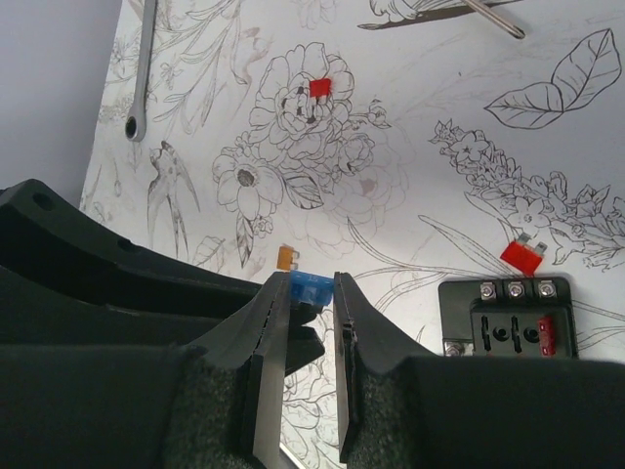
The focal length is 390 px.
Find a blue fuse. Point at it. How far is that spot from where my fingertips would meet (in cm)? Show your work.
Where the fingertips would meet: pixel (300, 283), depth ≈ 14.9 cm
Blue fuse: pixel (311, 288), depth ≈ 14.6 cm
Forward = object depth - fingertip depth = 14.6 - 14.9 = -0.3 cm
Right of the fingertips ≈ 0.4 cm
Down from the fingertips ≈ 0.2 cm
Total distance = sqrt(forward^2 + right^2 + down^2) = sqrt((-0.3)^2 + 0.4^2 + 0.2^2) = 0.5 cm
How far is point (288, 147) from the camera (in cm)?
32.4
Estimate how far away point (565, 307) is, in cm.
19.2
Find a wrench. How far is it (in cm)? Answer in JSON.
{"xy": [135, 122], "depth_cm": 46.6}
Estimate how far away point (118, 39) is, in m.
0.508
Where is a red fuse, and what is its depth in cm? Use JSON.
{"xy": [523, 258], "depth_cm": 21.4}
